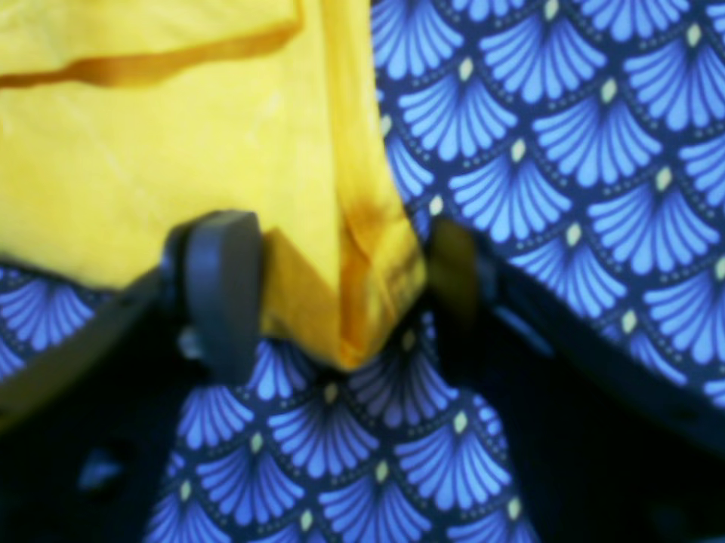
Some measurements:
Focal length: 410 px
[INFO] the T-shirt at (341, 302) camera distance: 102 millimetres
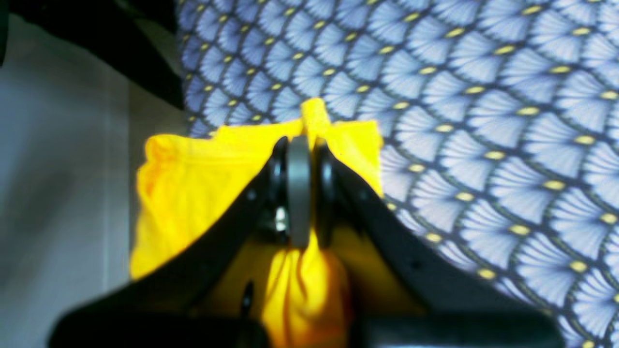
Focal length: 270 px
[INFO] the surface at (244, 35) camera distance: 203 millimetres
